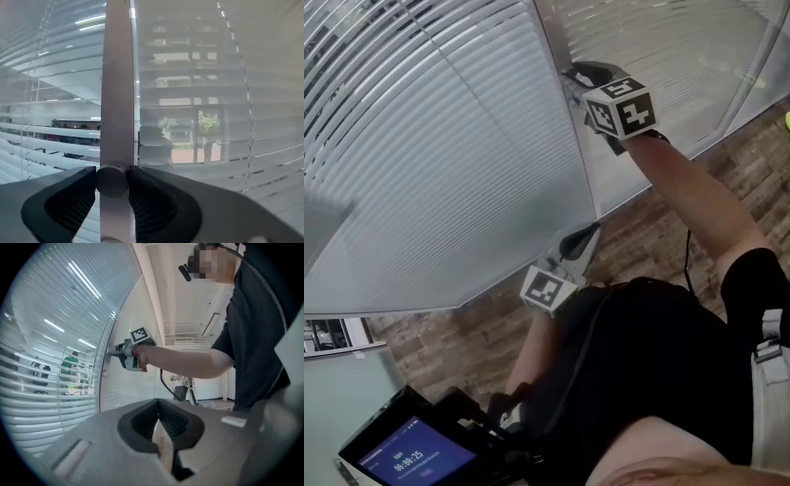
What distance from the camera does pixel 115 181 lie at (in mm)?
96

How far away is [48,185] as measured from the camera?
0.148 feet

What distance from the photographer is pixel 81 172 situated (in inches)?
3.00

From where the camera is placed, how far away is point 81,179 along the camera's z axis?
70 millimetres

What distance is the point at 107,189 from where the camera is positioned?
9.7cm

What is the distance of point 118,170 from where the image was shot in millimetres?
96

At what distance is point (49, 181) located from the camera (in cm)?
4.9

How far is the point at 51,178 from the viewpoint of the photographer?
5.4 centimetres
